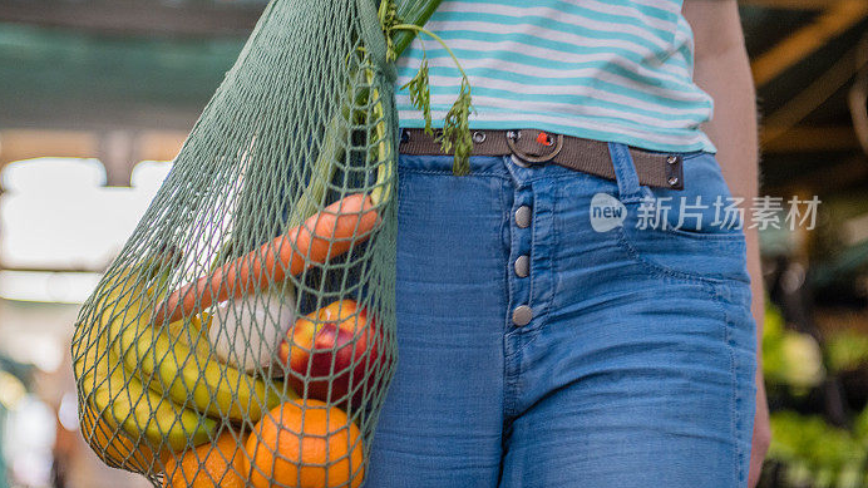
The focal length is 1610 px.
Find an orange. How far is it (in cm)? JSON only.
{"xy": [305, 458], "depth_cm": 103.2}
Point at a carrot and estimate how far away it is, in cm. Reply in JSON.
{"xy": [280, 256], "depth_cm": 105.5}
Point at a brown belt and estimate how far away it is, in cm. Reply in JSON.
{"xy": [558, 152], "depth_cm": 114.8}
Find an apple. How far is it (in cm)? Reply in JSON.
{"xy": [333, 353], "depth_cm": 103.2}
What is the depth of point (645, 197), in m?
1.161
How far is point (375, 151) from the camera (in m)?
1.099
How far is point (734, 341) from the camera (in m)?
1.176
